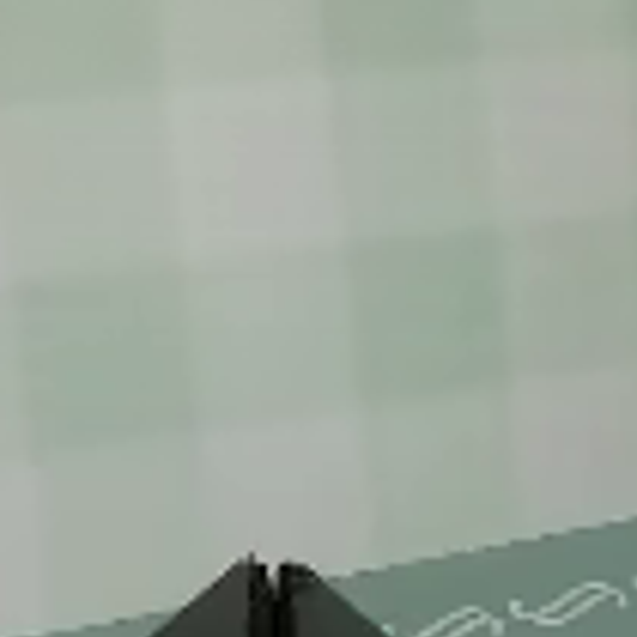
Pixel [573, 367] appears at a camera distance of 14 inches.
Pixel [470, 609] appears at a camera distance of 14 inches.
Pixel [209, 518] appears at a camera distance of 13 inches.
Pixel [627, 506] appears at a camera distance of 14 inches.
Pixel [142, 312] appears at a camera distance of 13 inches.
Pixel [555, 239] appears at a camera distance of 14 inches.
The depth of pixel [276, 506] is 13 inches.
In the real scene, pixel [276, 506] and pixel [573, 367] are separated by 3 inches, point to point.
